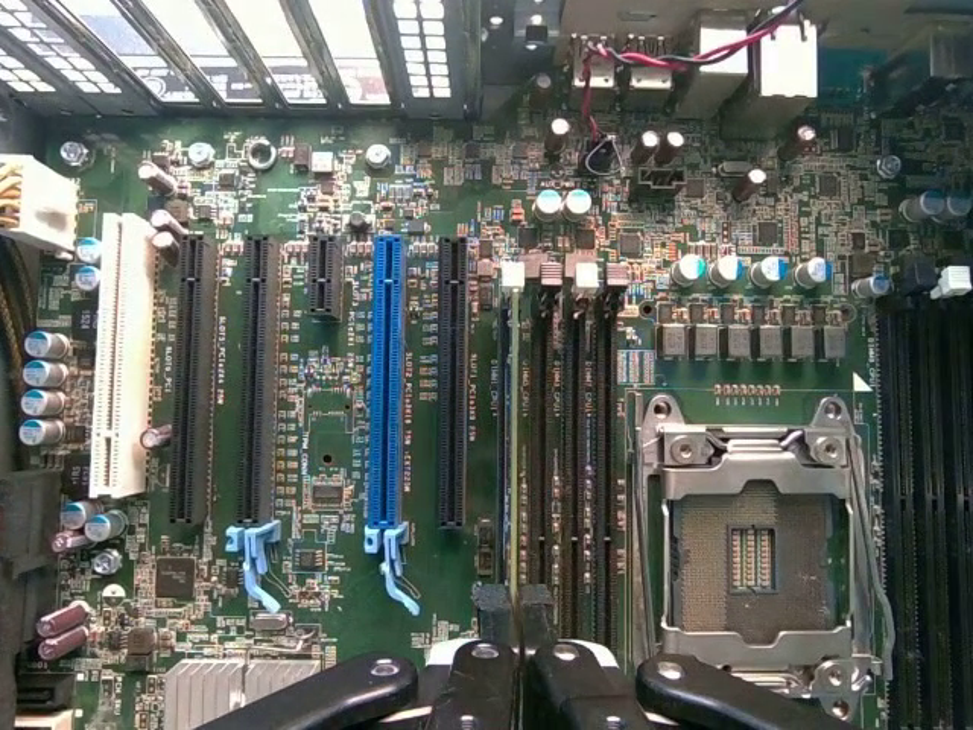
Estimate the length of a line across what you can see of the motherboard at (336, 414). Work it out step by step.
Actual span ≈ 26.9 cm
Endpoints: (37, 410), (881, 422)
Span in the image = √((881 - 37)² + (422 - 410)²) = 844 px
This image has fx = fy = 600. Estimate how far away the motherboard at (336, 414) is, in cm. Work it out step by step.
Depth = focal length × actual span / span in the image = 600 × 26.9 / 844 = 19.1 cm
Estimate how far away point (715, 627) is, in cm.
18.6
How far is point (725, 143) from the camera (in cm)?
20.0
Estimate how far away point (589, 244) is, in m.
0.197
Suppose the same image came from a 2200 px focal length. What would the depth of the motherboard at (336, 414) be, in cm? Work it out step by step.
Depth = focal length × actual span / span in the image = 2200 × 26.9 / 844 = 70.1 cm
